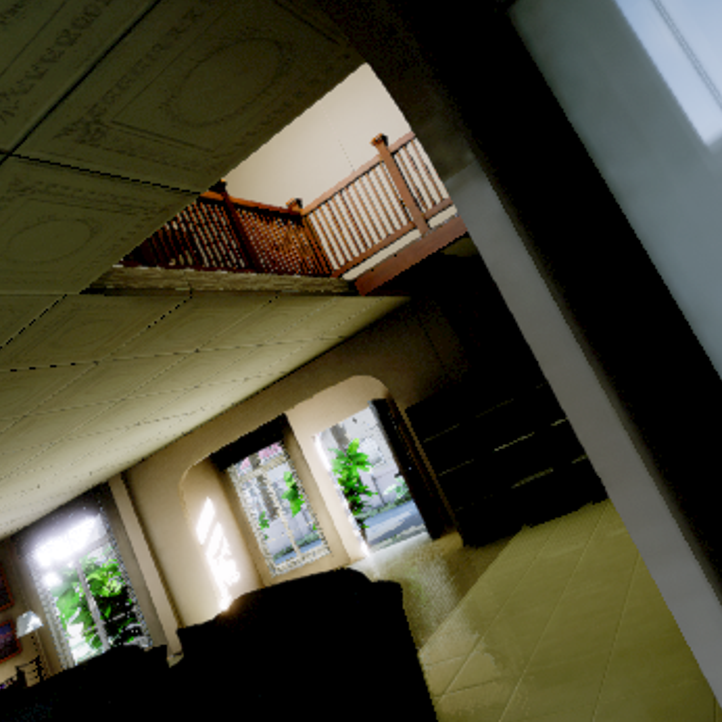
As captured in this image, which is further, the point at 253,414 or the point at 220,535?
the point at 220,535

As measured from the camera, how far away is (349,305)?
6.71m

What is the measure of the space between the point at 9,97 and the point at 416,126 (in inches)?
51.9

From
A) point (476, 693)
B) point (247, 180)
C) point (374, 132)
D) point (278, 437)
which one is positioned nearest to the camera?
point (476, 693)

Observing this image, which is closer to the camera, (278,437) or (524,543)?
(524,543)

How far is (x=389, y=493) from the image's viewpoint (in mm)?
23517

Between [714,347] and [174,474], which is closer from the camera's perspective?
[714,347]

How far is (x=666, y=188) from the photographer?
1.42 meters

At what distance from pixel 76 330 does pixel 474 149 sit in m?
3.22

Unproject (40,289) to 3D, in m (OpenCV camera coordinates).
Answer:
(-1.63, -0.38, 3.35)

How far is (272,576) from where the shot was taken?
11.8 metres

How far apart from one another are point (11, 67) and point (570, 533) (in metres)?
5.64

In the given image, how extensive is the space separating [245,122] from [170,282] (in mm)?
1796

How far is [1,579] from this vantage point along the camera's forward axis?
1152cm

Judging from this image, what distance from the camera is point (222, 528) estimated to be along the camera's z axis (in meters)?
11.7

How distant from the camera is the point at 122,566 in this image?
10.6 m

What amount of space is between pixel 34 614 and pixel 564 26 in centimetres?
1234

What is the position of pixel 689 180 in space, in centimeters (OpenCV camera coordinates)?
(69, -38, 139)

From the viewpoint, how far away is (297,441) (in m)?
11.4

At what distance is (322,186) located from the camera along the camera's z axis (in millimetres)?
8369

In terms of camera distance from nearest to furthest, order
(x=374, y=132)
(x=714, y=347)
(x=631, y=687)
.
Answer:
(x=714, y=347), (x=631, y=687), (x=374, y=132)

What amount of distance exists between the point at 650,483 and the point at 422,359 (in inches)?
255

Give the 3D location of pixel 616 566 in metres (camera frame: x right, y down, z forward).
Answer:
(1.71, 1.36, 4.61)
